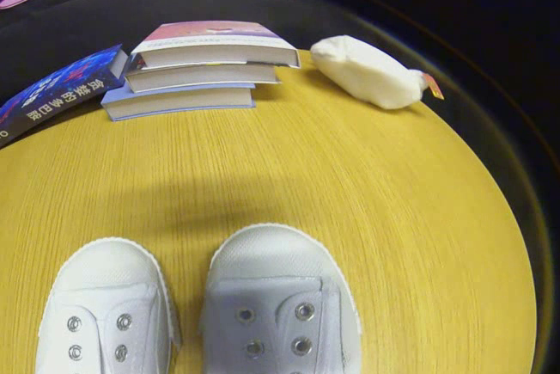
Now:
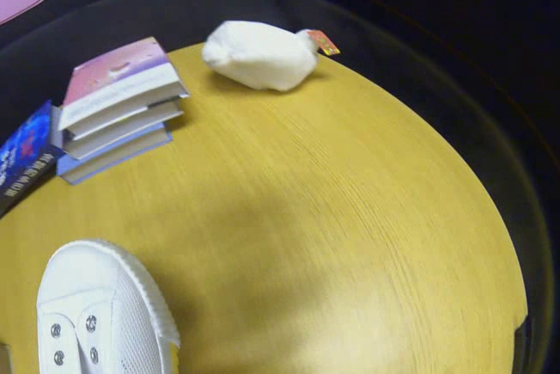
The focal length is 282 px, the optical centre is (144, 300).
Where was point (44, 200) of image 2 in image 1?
[71, 131]
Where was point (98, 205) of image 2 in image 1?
[137, 146]
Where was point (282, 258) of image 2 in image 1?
[368, 267]
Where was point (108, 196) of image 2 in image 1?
[155, 139]
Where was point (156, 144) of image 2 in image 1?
[235, 106]
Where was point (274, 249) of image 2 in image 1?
[361, 254]
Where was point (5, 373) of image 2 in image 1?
out of view
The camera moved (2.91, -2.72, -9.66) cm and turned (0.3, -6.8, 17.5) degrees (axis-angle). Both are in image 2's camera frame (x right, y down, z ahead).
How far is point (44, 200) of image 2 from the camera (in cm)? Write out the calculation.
Match in image 1: (71, 131)
Lens distortion: too large to triangulate
Depth by eye ≈ 39.7 cm
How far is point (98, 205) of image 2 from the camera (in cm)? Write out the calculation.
Match in image 1: (137, 146)
Lens distortion: too large to triangulate
Depth by eye ≈ 33.5 cm
